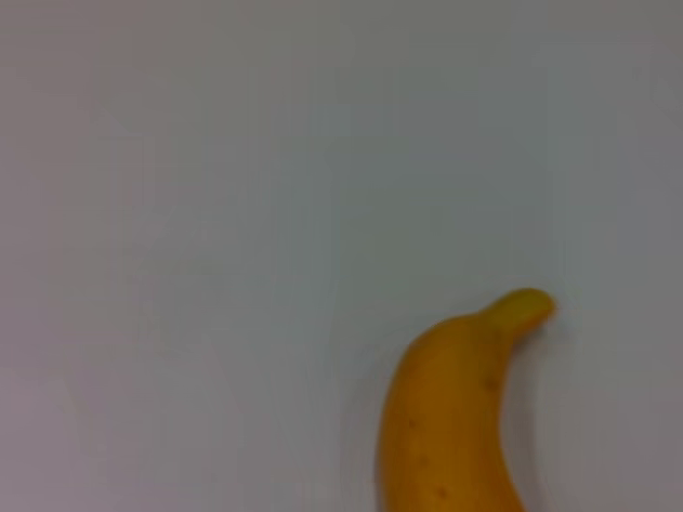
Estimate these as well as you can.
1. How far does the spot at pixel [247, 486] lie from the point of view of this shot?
8.8 inches
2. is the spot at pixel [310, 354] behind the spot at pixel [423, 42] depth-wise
no
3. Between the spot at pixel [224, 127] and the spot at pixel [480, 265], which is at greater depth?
the spot at pixel [224, 127]
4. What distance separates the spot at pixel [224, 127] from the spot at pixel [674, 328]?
9.2 inches
